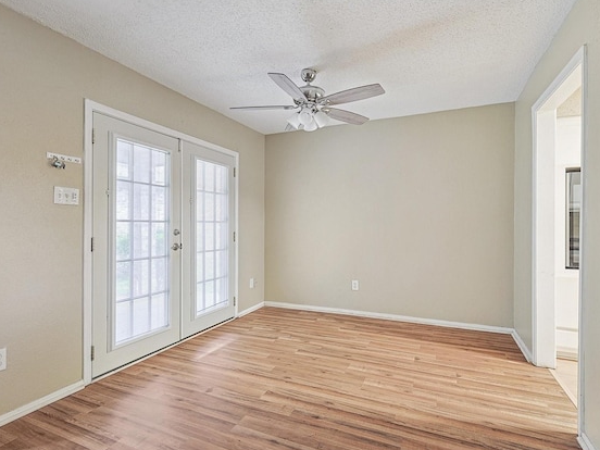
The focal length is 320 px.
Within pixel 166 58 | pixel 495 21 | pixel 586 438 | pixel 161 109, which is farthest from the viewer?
pixel 161 109

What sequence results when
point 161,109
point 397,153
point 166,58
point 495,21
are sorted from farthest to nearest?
point 397,153 > point 161,109 > point 166,58 > point 495,21

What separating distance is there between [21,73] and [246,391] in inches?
104

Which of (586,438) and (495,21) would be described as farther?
(495,21)

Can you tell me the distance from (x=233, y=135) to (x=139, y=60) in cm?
162

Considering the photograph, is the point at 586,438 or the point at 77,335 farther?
the point at 77,335

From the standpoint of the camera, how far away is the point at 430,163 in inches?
158

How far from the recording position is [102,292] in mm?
2557

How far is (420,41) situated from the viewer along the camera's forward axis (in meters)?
2.45

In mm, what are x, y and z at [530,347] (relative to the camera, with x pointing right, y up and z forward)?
(2055, -1090, 2930)

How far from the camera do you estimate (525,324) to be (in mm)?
3138

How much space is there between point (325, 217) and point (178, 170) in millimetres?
2099

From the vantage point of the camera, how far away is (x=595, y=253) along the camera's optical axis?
172 centimetres

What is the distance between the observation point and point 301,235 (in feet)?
15.5

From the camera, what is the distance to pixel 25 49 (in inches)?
82.1

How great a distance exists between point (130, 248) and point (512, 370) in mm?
3415

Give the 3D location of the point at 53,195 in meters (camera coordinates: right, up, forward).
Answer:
(-1.72, 0.21, 2.22)

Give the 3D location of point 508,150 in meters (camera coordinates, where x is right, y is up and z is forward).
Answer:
(2.33, 0.84, 3.70)

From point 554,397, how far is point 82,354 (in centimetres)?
345

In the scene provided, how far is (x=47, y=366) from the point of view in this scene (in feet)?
7.15

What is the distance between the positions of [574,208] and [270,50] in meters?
3.49

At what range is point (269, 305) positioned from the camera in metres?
4.90
